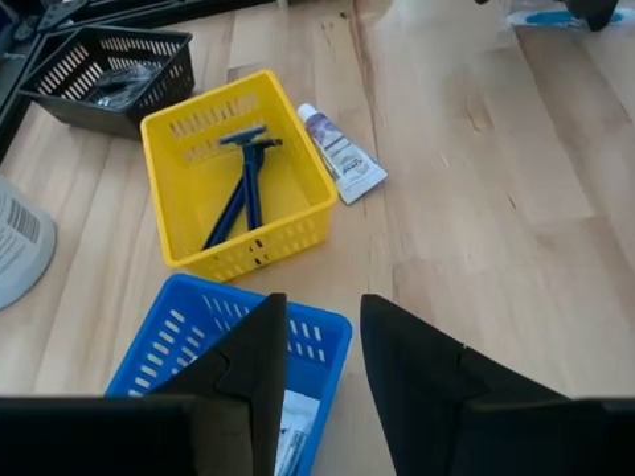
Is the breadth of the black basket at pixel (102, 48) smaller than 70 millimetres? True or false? false
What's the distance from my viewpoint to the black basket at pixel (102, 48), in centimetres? 47.4 centimetres
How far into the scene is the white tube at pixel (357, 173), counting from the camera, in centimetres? 32.5 centimetres
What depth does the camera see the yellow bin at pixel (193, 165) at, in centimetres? 37.4 centimetres
